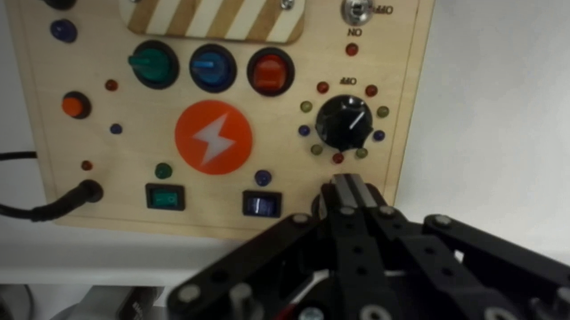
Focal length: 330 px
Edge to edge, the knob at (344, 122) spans 0.026 meters.
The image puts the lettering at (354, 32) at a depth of 0.144 meters.
